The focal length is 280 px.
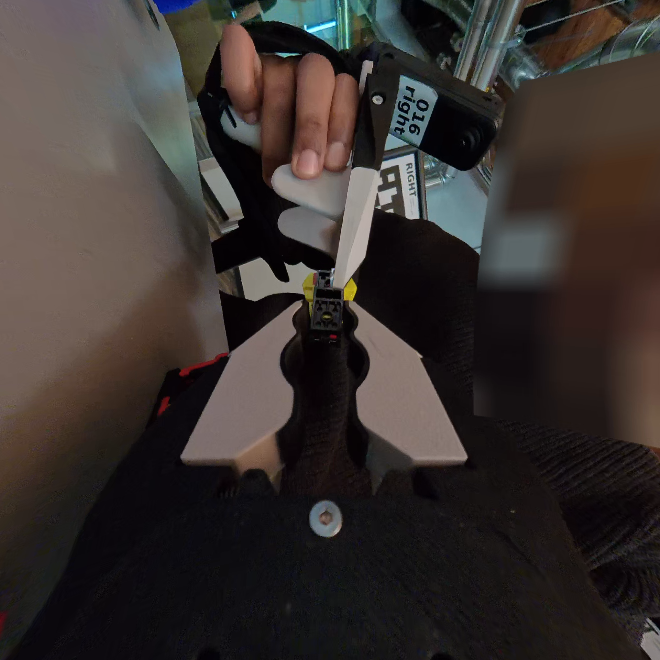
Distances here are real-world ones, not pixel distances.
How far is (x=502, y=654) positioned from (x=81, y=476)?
0.11 metres

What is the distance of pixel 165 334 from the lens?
0.505ft

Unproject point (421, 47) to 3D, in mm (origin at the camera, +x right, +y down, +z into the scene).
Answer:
(986, -3035, 2980)

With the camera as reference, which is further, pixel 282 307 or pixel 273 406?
pixel 282 307

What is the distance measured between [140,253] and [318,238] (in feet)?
0.34

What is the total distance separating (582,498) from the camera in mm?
219

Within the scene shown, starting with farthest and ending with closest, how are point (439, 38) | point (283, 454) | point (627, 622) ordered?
1. point (439, 38)
2. point (627, 622)
3. point (283, 454)

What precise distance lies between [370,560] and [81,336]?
0.12 m

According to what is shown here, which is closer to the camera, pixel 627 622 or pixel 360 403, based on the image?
pixel 360 403

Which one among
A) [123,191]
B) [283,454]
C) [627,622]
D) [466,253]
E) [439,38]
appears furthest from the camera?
[439,38]

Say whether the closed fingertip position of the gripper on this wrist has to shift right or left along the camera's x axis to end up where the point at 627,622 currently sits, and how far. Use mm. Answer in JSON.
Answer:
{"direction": "right", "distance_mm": 220}

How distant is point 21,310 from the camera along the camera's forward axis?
8.4 cm

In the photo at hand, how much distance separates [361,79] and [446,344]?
0.730 ft

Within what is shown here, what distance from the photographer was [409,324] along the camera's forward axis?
0.983 ft

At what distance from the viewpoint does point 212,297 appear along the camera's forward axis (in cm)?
23.9

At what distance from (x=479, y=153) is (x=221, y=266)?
0.37m

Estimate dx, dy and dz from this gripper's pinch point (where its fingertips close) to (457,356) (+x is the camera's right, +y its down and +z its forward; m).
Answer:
(0.125, 0.041, 0.119)

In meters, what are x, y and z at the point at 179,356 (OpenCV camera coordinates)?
(-0.087, 0.016, 0.161)

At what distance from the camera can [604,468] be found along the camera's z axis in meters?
0.23

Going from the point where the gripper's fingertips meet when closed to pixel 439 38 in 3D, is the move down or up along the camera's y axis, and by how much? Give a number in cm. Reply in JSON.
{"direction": "up", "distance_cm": 296.6}

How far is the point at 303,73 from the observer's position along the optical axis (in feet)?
0.51

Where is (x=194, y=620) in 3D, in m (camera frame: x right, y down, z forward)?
(-0.019, 0.041, 0.039)

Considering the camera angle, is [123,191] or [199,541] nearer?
[199,541]

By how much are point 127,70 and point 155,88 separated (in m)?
0.06

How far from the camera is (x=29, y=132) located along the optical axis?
0.11m

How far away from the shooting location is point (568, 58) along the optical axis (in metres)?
2.24

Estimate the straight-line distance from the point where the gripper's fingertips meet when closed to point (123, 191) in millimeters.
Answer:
133
